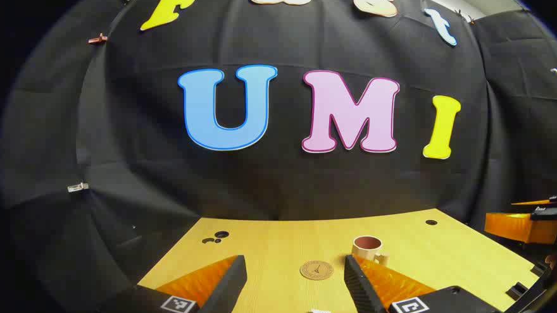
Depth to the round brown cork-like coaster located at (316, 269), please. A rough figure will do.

It's roughly 0.46 metres from the lens.

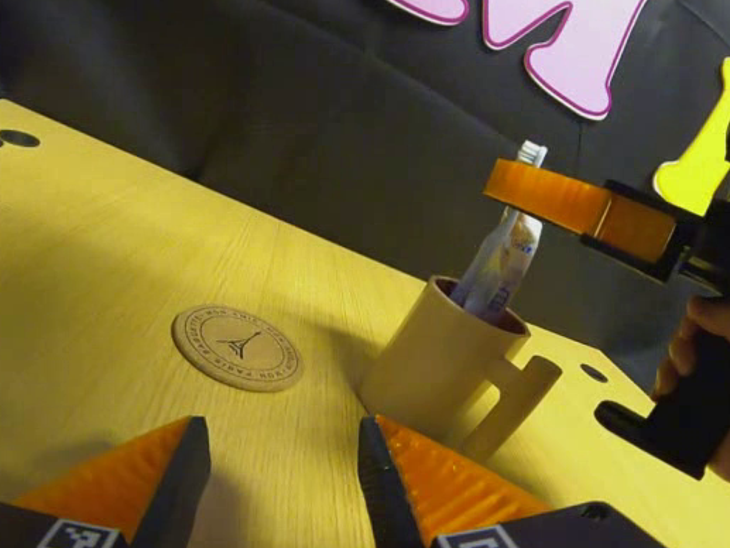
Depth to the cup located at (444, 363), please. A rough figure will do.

It's roughly 0.27 metres from the lens.

